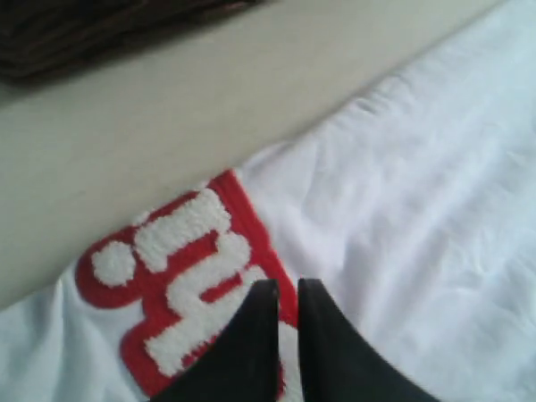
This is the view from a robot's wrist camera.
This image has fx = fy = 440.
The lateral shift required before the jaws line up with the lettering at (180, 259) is 6 centimetres to the left.
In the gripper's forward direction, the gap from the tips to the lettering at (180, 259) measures 11 centimetres.
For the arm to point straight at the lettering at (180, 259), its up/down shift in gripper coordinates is 4 centimetres down.
